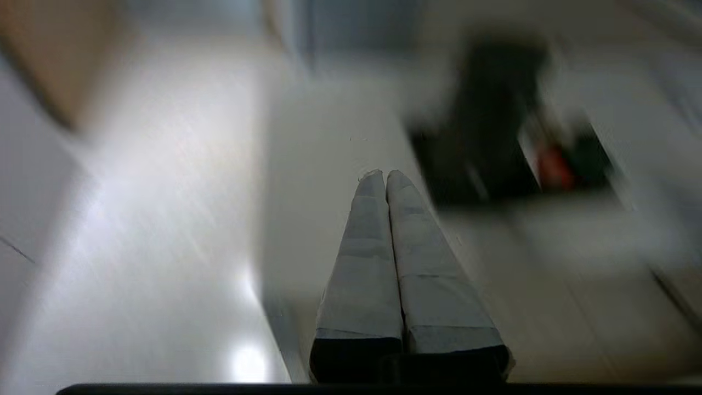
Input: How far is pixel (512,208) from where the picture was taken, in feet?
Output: 2.2
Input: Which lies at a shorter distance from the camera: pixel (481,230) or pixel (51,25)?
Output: pixel (481,230)
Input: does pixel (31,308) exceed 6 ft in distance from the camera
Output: Nope.
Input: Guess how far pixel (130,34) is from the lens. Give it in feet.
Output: 8.1
